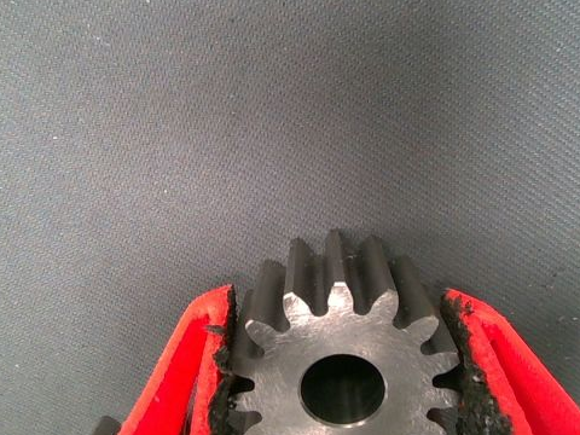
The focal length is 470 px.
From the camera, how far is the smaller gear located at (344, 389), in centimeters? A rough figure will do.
~9 cm
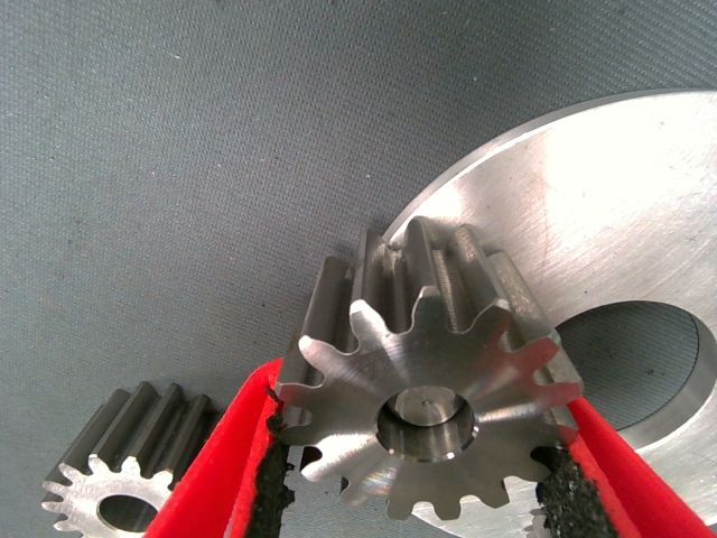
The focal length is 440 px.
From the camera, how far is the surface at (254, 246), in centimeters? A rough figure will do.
~10 cm
